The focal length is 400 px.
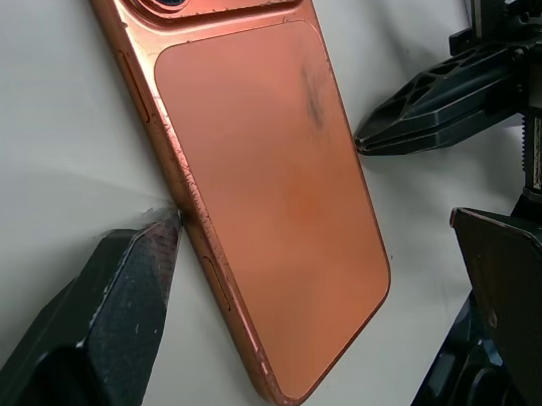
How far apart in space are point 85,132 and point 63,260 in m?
0.028

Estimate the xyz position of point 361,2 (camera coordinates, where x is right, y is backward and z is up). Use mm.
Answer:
(37, -158, 82)

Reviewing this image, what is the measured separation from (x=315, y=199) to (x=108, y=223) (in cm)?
6.0

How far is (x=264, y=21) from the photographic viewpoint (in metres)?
0.107

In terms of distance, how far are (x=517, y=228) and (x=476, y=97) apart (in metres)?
0.087

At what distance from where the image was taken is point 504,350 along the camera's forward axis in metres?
0.078

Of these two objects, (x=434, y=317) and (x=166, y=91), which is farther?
(x=434, y=317)

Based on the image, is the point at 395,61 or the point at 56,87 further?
the point at 395,61

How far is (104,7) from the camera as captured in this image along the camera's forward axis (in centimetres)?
8.3

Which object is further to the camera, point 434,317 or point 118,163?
point 434,317

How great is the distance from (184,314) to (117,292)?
1.41 inches

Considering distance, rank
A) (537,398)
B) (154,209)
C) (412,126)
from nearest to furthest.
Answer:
(537,398) → (154,209) → (412,126)

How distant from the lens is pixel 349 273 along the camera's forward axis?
133 mm

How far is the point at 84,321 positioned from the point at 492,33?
0.580 ft

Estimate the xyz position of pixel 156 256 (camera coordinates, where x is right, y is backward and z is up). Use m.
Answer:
(-0.023, -0.079, -0.011)

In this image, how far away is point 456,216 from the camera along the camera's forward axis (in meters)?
0.099

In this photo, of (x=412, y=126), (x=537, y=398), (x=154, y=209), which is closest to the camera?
(x=537, y=398)

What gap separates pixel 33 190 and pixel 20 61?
2.6cm

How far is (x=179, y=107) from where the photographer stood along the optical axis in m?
0.091

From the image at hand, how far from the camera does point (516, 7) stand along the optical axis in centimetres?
15.4

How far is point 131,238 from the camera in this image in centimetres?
7.2

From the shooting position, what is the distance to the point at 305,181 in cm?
11.8

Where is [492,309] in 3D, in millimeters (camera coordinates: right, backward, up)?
(46, -82, -22)
